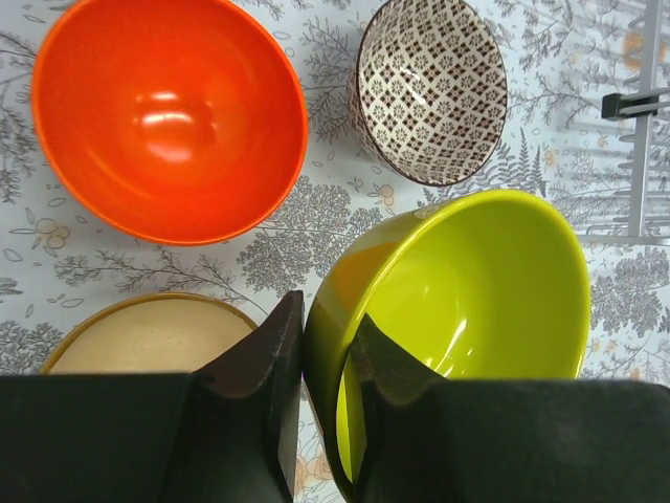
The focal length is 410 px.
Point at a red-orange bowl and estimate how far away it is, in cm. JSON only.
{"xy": [171, 114], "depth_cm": 20.5}
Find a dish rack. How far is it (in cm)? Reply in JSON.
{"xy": [643, 204], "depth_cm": 33.6}
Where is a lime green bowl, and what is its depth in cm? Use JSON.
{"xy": [475, 280], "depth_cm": 17.3}
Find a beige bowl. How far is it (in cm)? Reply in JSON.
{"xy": [157, 332], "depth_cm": 20.8}
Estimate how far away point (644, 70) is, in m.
0.328
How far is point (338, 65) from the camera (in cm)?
28.6
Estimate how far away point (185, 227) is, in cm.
18.6
